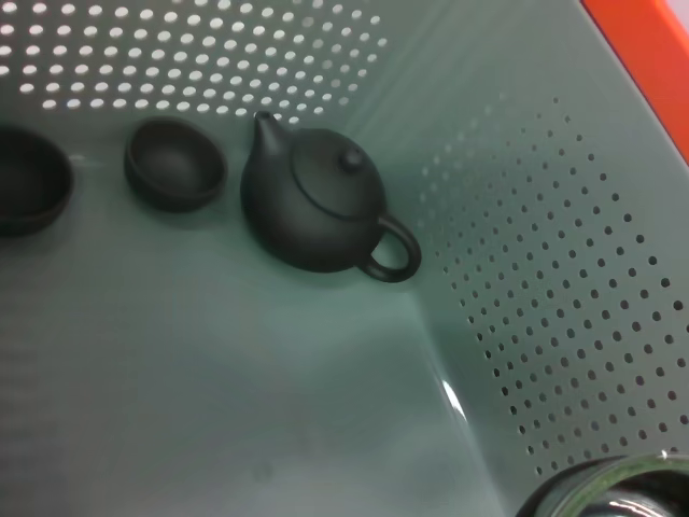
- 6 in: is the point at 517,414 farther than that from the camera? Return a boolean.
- true
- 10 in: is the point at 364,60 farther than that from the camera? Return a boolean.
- true
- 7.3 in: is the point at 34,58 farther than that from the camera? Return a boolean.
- true
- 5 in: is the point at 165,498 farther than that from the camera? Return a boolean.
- true
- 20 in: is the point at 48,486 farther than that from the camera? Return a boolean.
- false
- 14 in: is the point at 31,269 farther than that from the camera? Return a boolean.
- false
